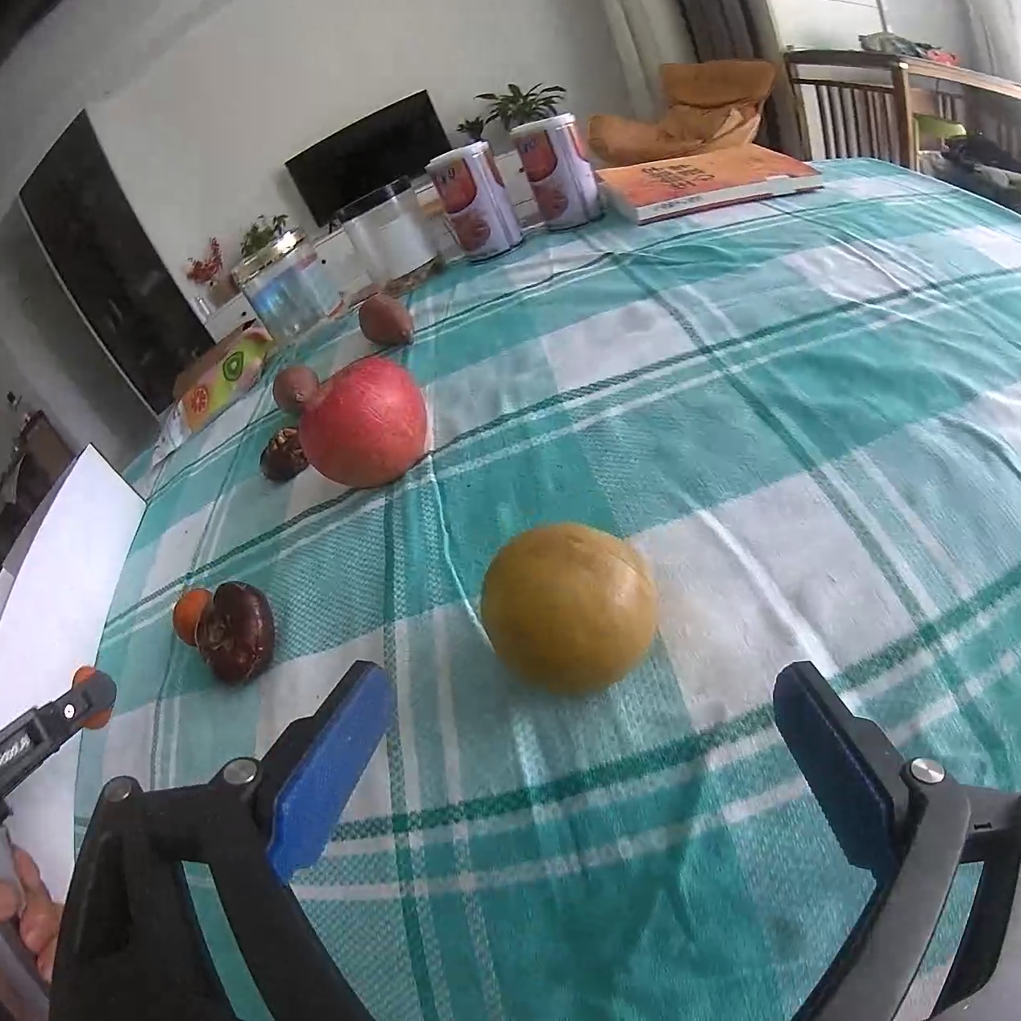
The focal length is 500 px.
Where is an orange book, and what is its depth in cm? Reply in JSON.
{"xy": [642, 193], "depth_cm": 38.1}
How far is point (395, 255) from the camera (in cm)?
41.6
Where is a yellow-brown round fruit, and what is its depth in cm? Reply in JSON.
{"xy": [570, 597], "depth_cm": 12.1}
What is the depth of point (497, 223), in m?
0.409
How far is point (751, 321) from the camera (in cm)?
24.3
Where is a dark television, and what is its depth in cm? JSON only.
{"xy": [387, 146], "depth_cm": 190.3}
